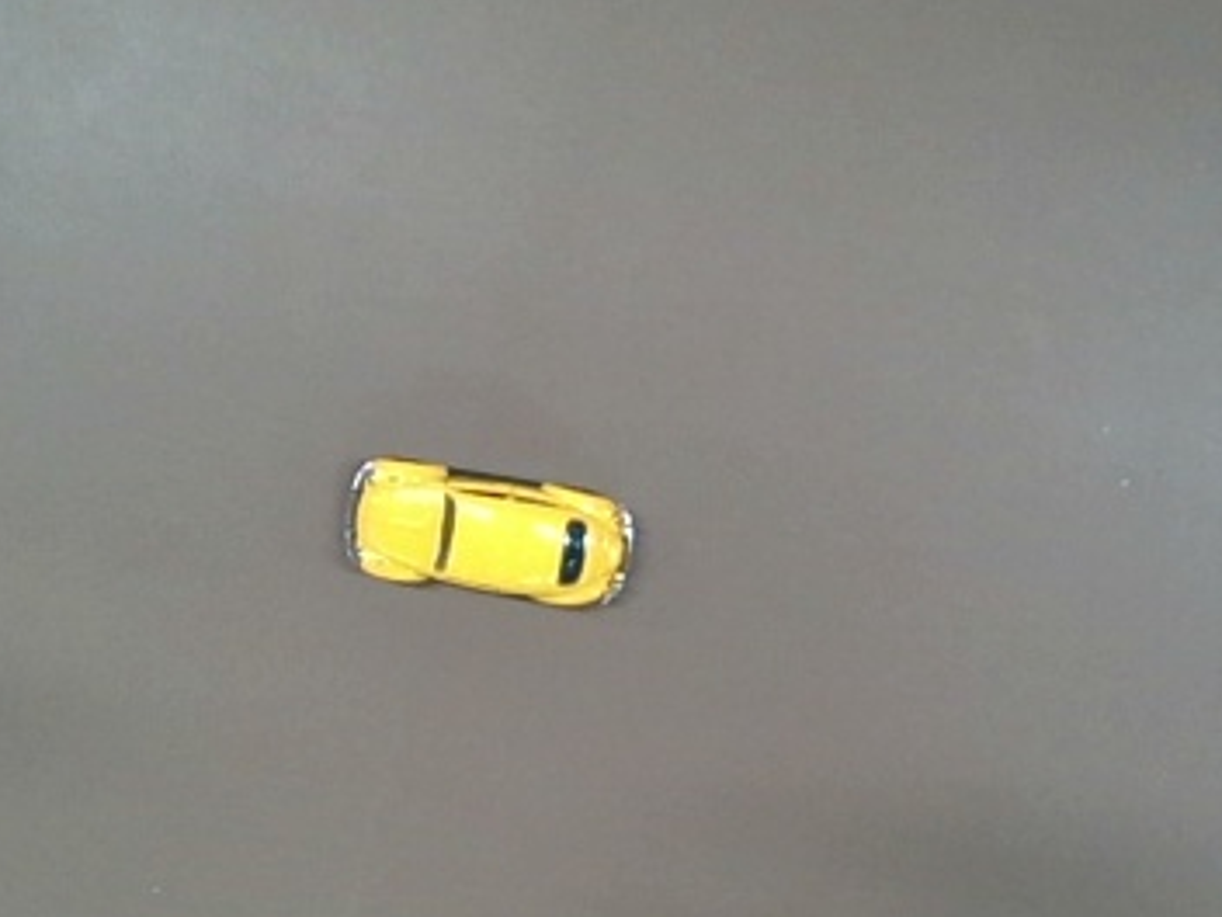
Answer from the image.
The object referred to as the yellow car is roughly 11.3 cm long.
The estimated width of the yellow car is 4.3 cm.
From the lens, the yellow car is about 51.7 cm away.
